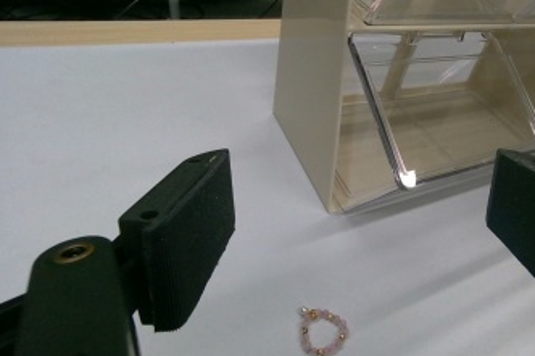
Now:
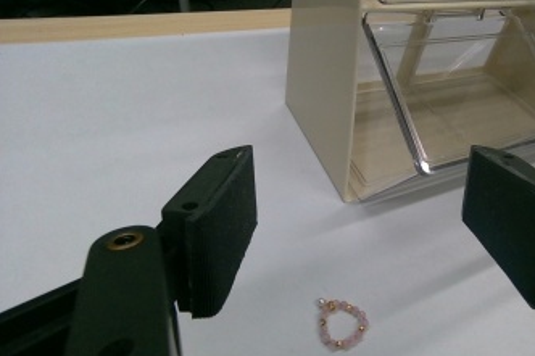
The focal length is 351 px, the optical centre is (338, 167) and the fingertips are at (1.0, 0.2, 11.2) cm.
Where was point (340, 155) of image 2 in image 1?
[325, 166]
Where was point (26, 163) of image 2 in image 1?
[10, 169]
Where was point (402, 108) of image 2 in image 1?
[383, 122]
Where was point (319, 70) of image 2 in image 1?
[307, 82]
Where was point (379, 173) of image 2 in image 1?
[363, 184]
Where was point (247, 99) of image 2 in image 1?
[235, 108]
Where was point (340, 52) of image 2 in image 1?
[327, 67]
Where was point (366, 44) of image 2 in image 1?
[351, 61]
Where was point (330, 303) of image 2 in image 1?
[312, 312]
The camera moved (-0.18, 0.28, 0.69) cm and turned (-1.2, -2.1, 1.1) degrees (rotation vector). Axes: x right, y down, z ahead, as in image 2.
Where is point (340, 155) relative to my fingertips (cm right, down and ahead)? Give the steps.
Match in image 1: (325, 166)
Lens distortion: small
Corrected for the turn = (325, 166) rotated by (1.2, 2.1, -1.1) degrees = (338, 159)
Shift in y = 159 − 155 = 4 px, too small to triangulate
Depth ≈ 24.5 cm
Right of the camera = (x − centre x) × depth / focal length = (340 − 338) × 24.5 / 351 = 0.1 cm
Down from the camera = (y − centre y) × depth / focal length = (155 − 167) × 24.5 / 351 = -0.8 cm
Offset = (right, down, depth) − fingertips = (0.1, -0.8, 24.5) − (1.0, 0.2, 11.2) = (-0.9, -1.0, 13.3) cm
Would the fingertips close on that exact spot? no
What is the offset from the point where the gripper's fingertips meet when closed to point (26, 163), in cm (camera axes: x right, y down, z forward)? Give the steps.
Match in image 1: (10, 169)
Lens distortion: small
Corrected for the turn = (10, 169) rotated by (1.2, 2.1, -1.1) degrees = (33, 168)
Shift in x = 33 − 26 = 7 px, too small to triangulate
Depth ≈ 23.5 cm
Right of the camera ≈ -21.1 cm
Down from the camera ≈ -0.3 cm
Offset = (right, down, depth) − fingertips = (-21.1, -0.3, 23.5) − (1.0, 0.2, 11.2) = (-22.1, -0.5, 12.3) cm
Would the fingertips close on that exact spot? no
